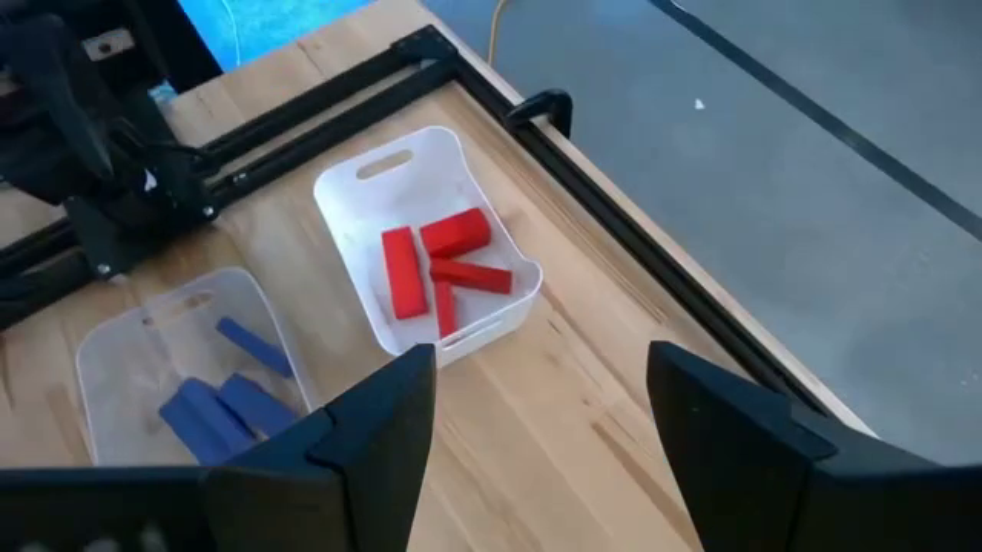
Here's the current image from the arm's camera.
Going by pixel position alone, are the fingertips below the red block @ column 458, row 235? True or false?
True.
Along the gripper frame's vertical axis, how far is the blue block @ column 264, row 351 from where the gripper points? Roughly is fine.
Shift 16 centimeters down.
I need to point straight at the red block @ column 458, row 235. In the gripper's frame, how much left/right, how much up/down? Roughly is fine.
It's 5 centimeters left and 7 centimeters down.
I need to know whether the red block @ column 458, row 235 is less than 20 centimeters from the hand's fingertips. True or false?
False
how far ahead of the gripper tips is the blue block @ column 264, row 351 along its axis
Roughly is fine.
The blue block @ column 264, row 351 is 28 centimeters ahead.
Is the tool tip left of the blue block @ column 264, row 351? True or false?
False
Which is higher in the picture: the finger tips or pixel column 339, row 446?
In the picture, the finger tips appear higher than pixel column 339, row 446.
